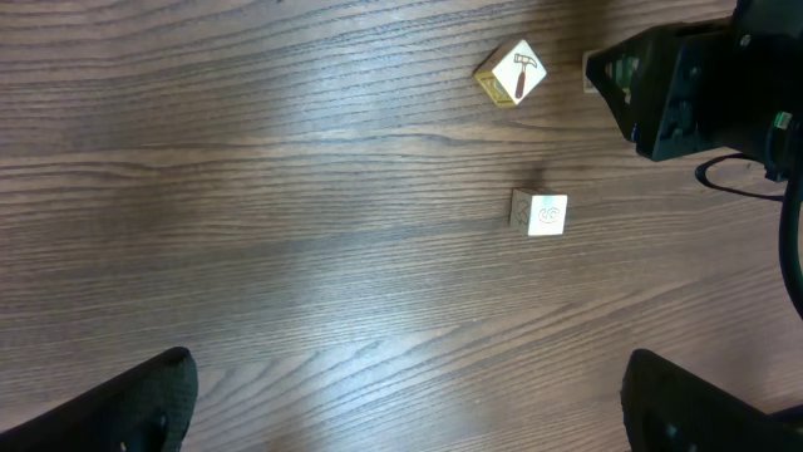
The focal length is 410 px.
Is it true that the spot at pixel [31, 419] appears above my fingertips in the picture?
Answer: no
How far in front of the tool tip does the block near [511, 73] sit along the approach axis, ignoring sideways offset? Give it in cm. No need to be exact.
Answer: 21 centimeters
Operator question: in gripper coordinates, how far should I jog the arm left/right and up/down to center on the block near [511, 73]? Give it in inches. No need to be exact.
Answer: right by 3 inches; up by 2 inches
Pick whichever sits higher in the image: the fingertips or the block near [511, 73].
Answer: the block near [511, 73]
